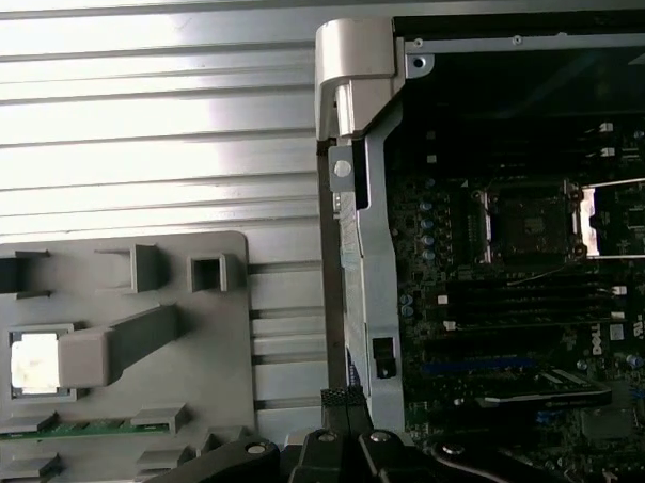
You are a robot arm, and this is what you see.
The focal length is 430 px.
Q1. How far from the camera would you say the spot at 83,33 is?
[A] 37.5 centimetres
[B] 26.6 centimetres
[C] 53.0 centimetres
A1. [A] 37.5 centimetres

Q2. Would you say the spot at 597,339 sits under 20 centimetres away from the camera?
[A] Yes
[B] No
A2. [B] No

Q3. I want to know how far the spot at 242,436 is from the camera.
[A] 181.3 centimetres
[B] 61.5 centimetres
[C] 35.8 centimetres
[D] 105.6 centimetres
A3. [C] 35.8 centimetres

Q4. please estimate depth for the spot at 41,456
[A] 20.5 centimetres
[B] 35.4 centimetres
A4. [B] 35.4 centimetres

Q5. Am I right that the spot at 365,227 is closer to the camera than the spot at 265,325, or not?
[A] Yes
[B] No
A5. [A] Yes

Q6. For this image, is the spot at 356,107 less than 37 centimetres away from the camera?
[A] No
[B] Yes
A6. [B] Yes

